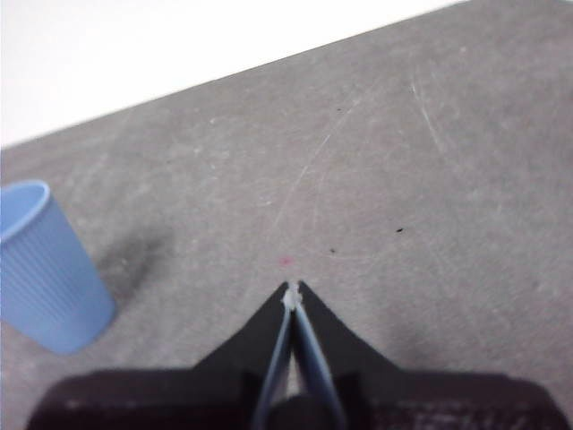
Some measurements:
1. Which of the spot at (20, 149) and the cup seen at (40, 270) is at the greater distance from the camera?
the spot at (20, 149)
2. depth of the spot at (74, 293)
around 275 millimetres
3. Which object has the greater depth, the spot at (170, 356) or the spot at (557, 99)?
the spot at (557, 99)
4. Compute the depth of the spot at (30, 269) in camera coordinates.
around 247 millimetres
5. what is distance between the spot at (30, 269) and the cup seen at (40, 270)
around 6 millimetres
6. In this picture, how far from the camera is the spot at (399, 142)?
around 390 millimetres
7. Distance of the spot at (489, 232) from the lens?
around 274 millimetres
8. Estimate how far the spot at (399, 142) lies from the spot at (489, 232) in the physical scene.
around 145 millimetres
